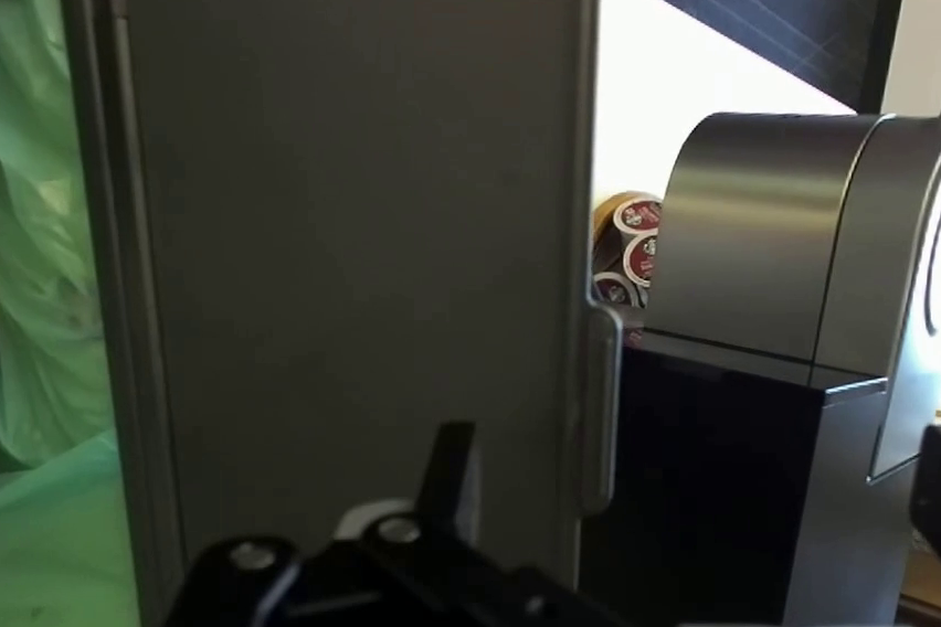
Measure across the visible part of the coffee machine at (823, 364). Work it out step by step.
True size: about 14.6 cm
Edges: (642, 327), (939, 388)
Apparent size = sqrt((939 - 642)^2 + (388 - 327)^2) = 303 px
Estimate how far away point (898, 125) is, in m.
0.364
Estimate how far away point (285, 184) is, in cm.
17.9
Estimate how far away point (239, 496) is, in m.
0.210
